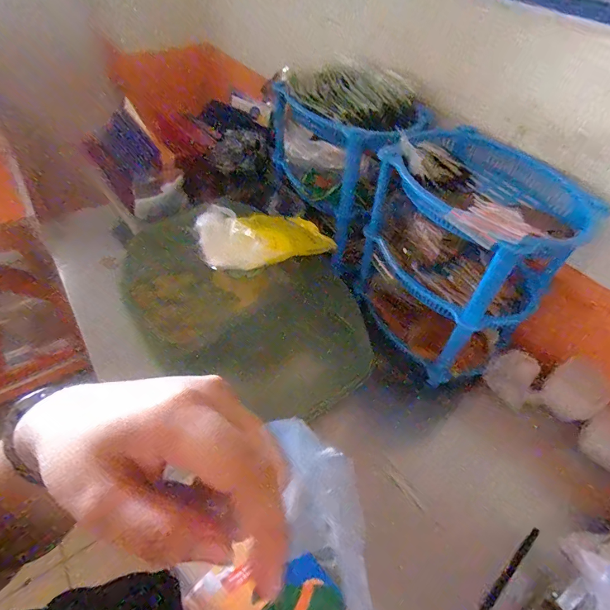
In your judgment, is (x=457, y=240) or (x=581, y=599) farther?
(x=457, y=240)

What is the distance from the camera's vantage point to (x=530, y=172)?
512 millimetres

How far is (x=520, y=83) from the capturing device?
532 mm

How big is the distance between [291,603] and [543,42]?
70.6 cm

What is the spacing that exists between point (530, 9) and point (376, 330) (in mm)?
502

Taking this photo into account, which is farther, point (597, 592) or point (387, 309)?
point (387, 309)

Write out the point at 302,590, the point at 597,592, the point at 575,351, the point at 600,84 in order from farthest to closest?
1. the point at 575,351
2. the point at 600,84
3. the point at 597,592
4. the point at 302,590

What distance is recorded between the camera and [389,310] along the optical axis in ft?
2.151

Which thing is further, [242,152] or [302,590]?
[242,152]

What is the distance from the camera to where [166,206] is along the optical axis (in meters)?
0.732

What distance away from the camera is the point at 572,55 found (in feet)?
1.565

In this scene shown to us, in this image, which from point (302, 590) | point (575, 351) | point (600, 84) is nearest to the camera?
point (302, 590)

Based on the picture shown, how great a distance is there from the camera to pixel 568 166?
508 mm

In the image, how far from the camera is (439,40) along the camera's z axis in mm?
590

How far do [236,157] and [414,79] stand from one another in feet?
1.280

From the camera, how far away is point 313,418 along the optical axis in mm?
654

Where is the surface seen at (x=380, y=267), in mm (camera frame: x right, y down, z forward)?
(132, -65, 650)

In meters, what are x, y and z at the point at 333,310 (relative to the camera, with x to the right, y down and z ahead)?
(0.052, 0.010, 0.674)

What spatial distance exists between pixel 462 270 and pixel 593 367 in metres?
0.240

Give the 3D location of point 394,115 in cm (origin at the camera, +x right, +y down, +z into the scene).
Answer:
(15.2, -32.4, 63.6)

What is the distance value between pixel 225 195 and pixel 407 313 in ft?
1.648

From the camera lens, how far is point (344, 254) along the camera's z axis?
659 mm

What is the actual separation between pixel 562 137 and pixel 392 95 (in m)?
0.277
